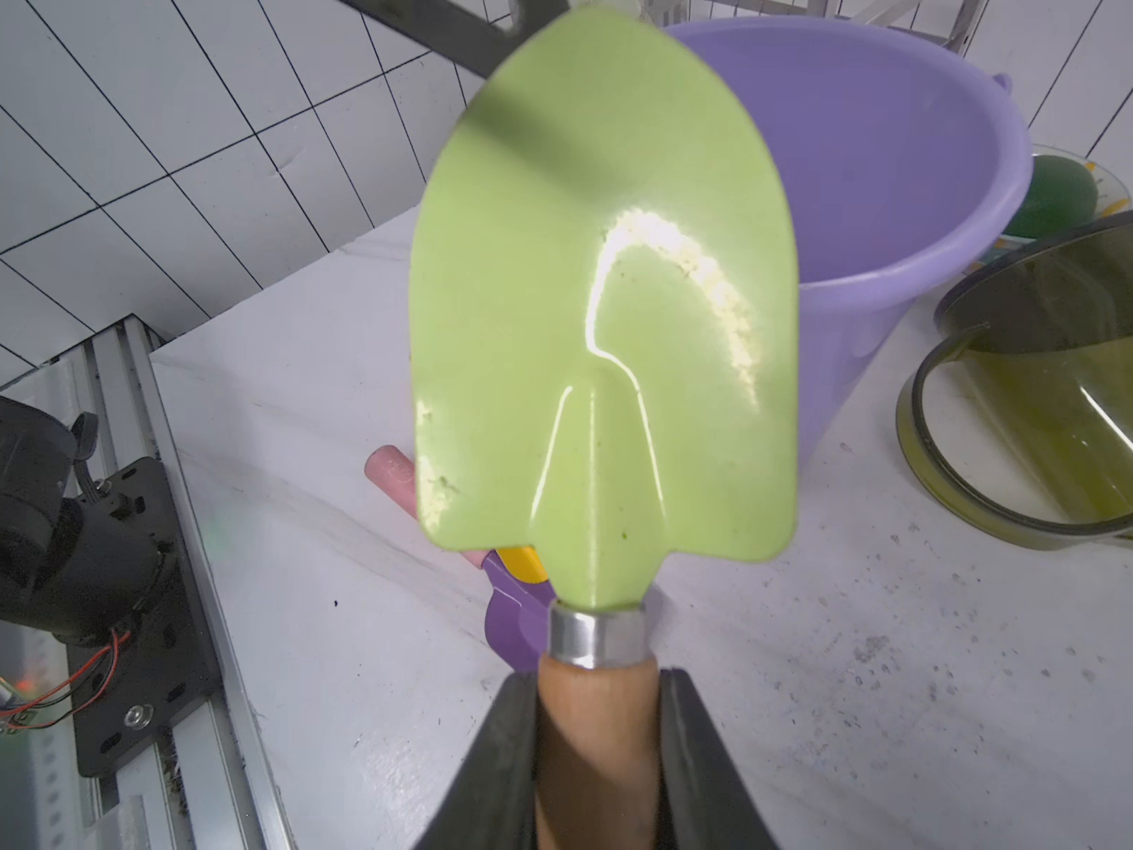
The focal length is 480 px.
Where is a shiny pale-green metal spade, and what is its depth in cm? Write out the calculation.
Location: (604, 275)
Edges: (410, 307), (796, 310)
Size in the image = √((796 - 410)² + (310 - 307)²) = 386 px
Physical size ≈ 7.0 cm
Depth = focal length × physical size / size in the image = 480 × 7.0 / 386 = 8.7 cm
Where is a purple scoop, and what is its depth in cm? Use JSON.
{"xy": [519, 606], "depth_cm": 27.6}
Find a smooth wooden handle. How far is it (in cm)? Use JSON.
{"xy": [599, 706], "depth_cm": 7.6}
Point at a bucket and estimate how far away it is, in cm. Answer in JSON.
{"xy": [896, 137], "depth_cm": 23.4}
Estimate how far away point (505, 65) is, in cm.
8.4
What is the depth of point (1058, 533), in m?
0.22
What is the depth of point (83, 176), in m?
0.40
